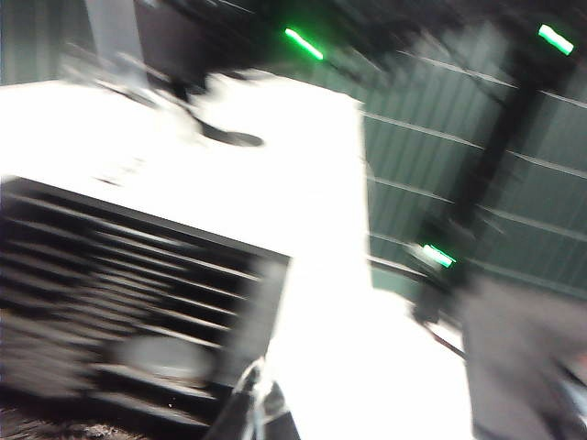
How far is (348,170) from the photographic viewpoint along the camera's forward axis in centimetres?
101.9

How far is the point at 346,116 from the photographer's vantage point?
1.800 meters

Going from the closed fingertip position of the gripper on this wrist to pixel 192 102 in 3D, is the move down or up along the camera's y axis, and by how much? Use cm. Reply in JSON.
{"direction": "up", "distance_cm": 13.9}

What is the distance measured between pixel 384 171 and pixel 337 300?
1.743 m

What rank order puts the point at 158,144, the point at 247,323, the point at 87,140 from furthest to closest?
the point at 158,144 → the point at 87,140 → the point at 247,323

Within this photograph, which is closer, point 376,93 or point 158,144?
point 158,144

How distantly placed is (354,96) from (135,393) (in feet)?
6.145

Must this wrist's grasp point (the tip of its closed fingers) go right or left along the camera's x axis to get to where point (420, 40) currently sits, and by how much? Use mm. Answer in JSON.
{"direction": "right", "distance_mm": 109}

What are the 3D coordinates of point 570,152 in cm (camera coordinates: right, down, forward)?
(126.4, -32.1, 196.2)

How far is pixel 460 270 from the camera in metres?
0.526

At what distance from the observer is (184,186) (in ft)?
2.189

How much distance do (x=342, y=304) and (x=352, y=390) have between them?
0.124 m

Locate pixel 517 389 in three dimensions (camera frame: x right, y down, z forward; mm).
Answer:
(248, 193, 479)

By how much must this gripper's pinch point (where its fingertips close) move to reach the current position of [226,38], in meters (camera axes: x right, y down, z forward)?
(-0.049, -0.179, 0.228)

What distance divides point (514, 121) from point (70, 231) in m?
0.543

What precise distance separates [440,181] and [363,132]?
1.546 feet

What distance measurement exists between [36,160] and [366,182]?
1.732 metres

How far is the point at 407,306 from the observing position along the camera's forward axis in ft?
1.892

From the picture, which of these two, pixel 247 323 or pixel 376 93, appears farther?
pixel 376 93

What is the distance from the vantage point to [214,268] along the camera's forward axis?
20.16 inches

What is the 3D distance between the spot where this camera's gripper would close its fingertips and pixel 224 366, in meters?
0.259

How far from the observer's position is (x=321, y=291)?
49.1cm

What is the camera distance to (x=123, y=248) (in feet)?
1.692

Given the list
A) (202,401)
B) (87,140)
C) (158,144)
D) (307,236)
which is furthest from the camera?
(158,144)

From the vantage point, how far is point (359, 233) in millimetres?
679

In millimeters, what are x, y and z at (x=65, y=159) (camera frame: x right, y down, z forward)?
(-360, -93, 639)
